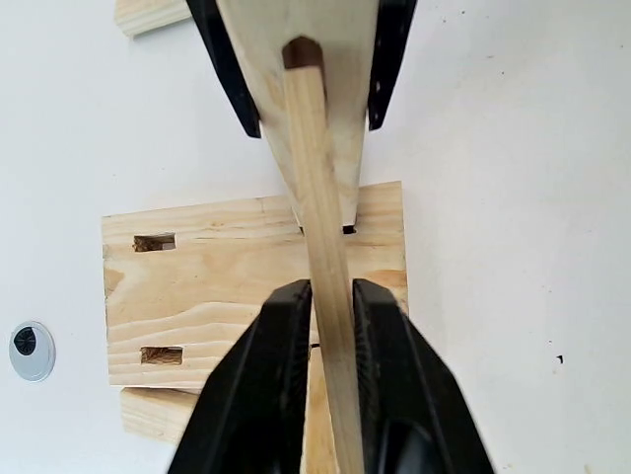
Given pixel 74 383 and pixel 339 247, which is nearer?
pixel 339 247

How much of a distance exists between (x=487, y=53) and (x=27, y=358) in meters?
0.471

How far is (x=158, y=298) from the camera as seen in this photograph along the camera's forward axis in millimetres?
195

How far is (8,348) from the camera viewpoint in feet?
0.949

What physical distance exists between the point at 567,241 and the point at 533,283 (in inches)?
1.37

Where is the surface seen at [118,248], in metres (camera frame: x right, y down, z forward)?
(-0.140, -0.009, 0.203)

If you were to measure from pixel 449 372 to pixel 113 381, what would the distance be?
227 millimetres

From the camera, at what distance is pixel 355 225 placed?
17.4 cm

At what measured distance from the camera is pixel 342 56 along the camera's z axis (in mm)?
73

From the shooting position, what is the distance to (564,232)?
7.71 inches

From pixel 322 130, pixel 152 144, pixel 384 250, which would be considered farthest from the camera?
pixel 152 144

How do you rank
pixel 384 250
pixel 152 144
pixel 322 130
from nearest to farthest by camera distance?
1. pixel 322 130
2. pixel 384 250
3. pixel 152 144

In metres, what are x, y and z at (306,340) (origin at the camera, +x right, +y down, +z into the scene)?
(-0.005, 0.022, 0.083)

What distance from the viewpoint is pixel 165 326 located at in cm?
19.3

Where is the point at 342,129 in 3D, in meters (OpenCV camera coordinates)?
(0.005, -0.043, 0.097)

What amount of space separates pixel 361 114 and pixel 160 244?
169 millimetres

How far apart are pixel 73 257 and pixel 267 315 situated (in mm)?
297

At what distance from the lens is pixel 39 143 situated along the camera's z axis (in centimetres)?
28.7

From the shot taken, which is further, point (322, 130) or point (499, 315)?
point (499, 315)

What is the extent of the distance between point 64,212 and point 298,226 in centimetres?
25.1

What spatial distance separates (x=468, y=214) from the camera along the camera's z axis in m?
0.206

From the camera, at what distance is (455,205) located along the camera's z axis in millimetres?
208

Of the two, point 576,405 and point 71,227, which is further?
point 71,227
